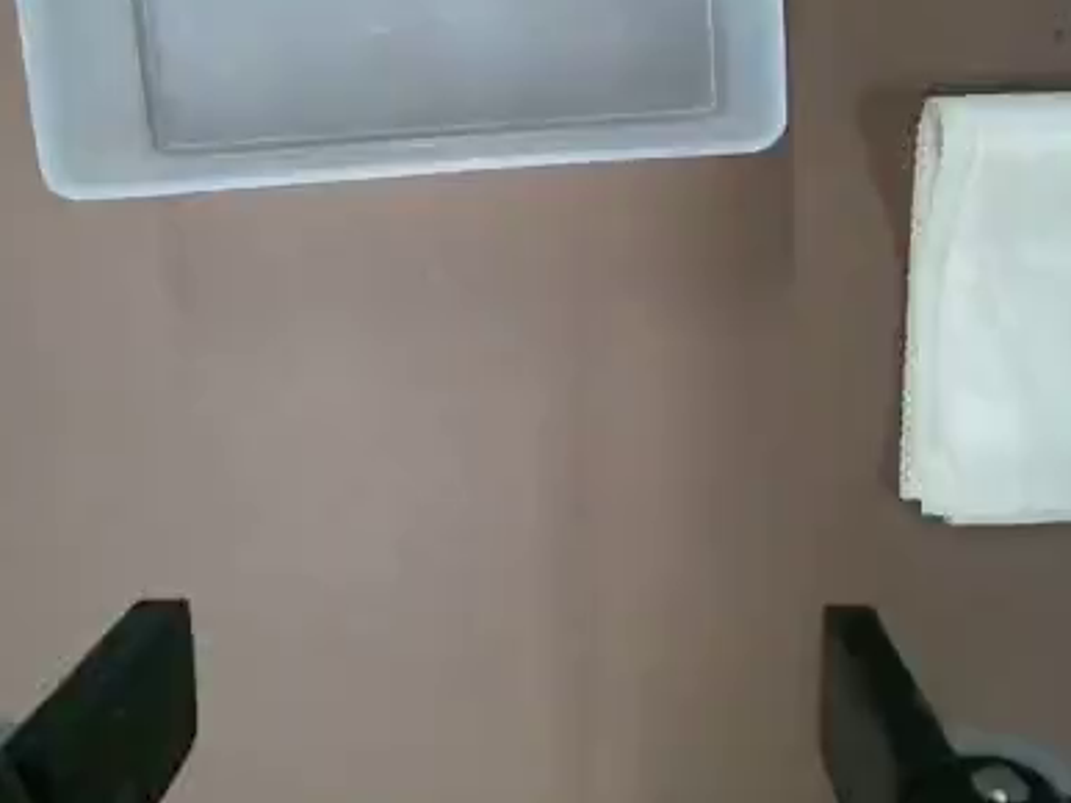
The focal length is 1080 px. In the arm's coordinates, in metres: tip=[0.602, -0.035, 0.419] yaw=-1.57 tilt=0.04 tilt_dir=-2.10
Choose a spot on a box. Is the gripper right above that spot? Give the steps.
Box: pixel (374, 161)
Going straight down, the gripper lands at: (544, 254)
Offset right in the image ≈ -0.074 m
Offset up in the image ≈ 0.053 m
Image right, in the arm's axes = (cos(yaw), sin(yaw)) = (cos(-1.57), sin(-1.57)) = (0.001, -1.000)
Image up, in the arm's axes = (-sin(yaw), cos(yaw)) = (1.000, 0.001)
Move = offset right × image right + offset up × image up = -0.074 × (0.001, -1.000) + 0.053 × (1.000, 0.001) = (0.053, 0.074) m
Target = tip + move = (0.602, -0.035) + (0.053, 0.074) = (0.655, 0.039) m
Length of the move = √(0.053² + 0.074²) = 0.091 m
Lined up (within 0.02 m)? 0.091 ≥ 0.02, so no
